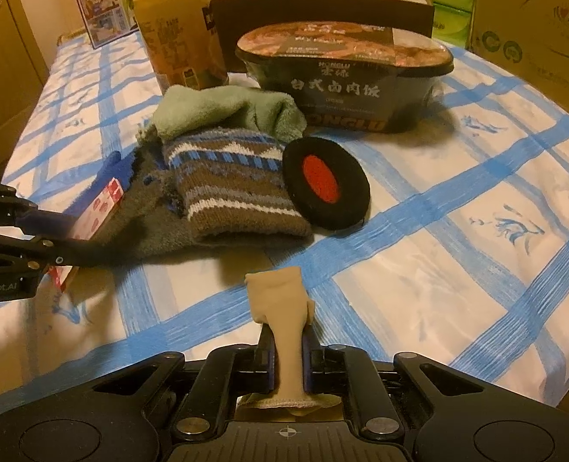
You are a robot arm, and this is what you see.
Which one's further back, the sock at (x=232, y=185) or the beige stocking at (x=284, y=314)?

The more distant is the sock.

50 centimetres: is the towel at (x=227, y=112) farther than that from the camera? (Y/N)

N

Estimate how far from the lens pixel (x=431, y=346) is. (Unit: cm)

Roughly 16.9 centimetres.

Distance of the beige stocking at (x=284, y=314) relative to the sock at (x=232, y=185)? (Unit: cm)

Around 10.2 centimetres, point to point.

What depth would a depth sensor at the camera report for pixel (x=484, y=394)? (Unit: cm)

The depth is 5.8 centimetres.

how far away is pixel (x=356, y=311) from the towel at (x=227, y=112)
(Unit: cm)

Straight line: 19.1 centimetres.

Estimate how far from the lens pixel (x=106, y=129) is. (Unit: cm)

I'd say 37.8 centimetres.

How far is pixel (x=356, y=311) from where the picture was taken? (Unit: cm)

19.1 centimetres from the camera.

